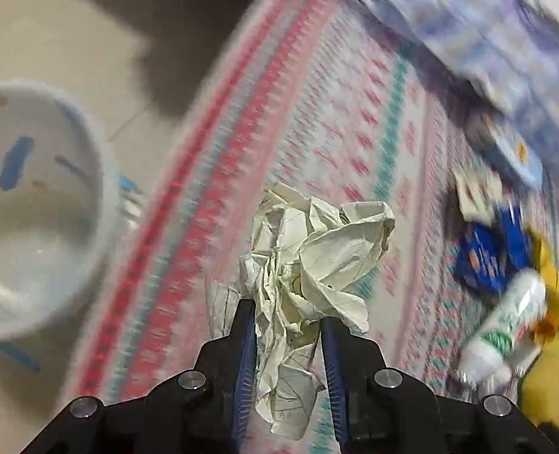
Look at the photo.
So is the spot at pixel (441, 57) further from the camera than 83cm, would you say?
nope

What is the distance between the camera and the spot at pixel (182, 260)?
23.2cm

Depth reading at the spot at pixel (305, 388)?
10.1cm

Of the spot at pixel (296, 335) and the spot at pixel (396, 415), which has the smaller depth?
the spot at pixel (396, 415)

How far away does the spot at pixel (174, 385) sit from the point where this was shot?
7.0cm

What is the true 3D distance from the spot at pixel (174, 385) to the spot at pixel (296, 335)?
4.7cm

